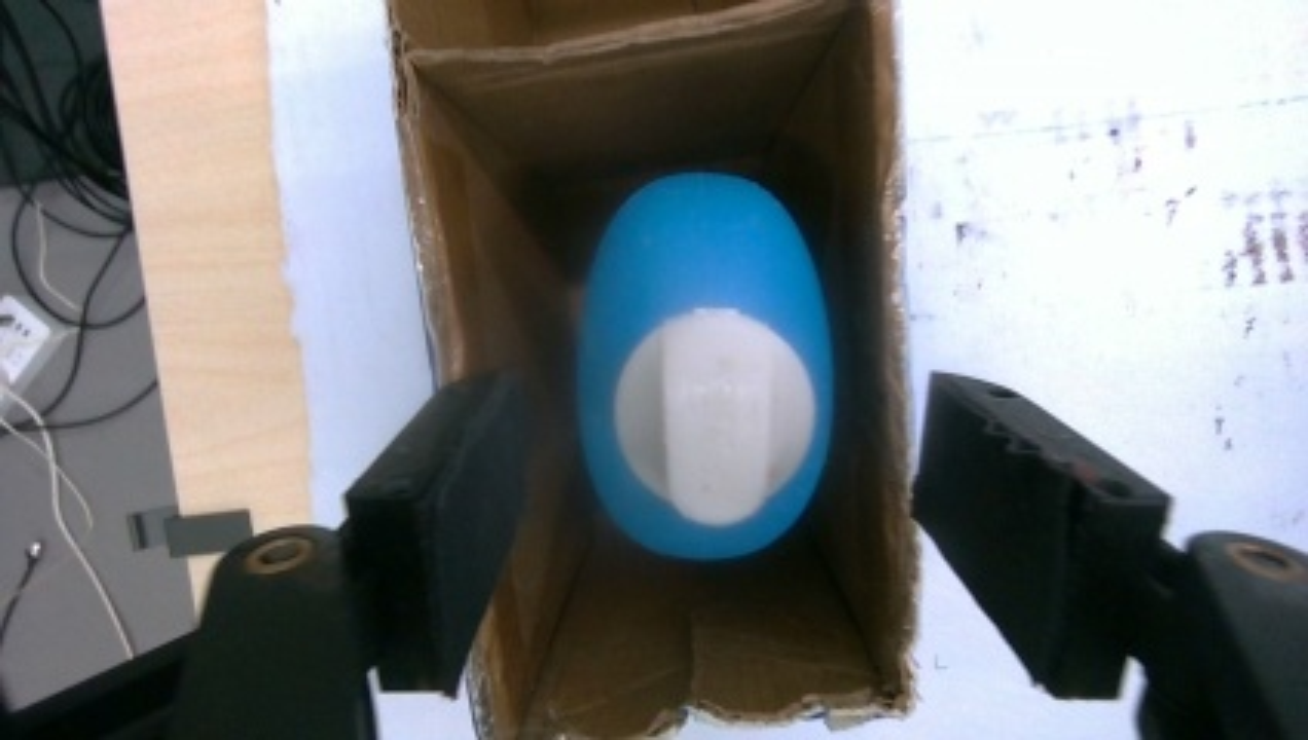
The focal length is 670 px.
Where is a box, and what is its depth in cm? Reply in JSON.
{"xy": [569, 100], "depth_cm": 16.8}
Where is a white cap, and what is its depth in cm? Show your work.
Location: (714, 408)
Edge pixels: (637, 352), (793, 472)
Size in the image = √((793 − 637)² + (472 − 352)²) = 197 px
Actual size ≈ 3.2 cm
Distance = focal length × actual size ÷ size in the image = 670 × 3.2 ÷ 197 = 10.9 cm
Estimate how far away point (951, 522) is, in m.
0.094
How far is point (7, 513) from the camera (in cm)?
105.6
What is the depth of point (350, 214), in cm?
31.1
